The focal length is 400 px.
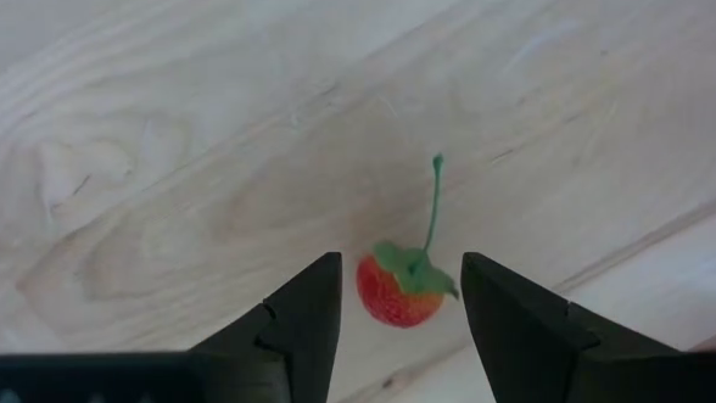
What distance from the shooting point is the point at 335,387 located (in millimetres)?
137

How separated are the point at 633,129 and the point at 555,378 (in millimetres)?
94

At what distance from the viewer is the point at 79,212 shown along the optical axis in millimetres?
124

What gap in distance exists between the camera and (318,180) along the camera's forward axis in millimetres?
122

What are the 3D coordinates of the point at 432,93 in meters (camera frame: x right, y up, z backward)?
(0.022, 0.032, -0.117)

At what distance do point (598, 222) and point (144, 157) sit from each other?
14.4 cm

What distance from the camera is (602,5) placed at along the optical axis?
0.369 ft

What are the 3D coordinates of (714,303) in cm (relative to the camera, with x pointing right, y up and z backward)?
(12.4, -3.6, -13.2)

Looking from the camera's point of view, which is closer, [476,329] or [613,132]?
[476,329]

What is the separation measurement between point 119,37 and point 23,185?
0.06 meters

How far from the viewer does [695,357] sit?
38mm

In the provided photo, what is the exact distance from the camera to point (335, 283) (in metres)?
0.09

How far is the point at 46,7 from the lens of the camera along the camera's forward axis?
0.367 ft

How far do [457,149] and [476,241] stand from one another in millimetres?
31

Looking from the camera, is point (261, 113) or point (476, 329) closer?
point (476, 329)

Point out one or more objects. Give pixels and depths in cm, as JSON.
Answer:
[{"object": "small red berry", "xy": [393, 291], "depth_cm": 12.4}]

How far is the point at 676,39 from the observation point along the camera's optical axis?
0.11 m
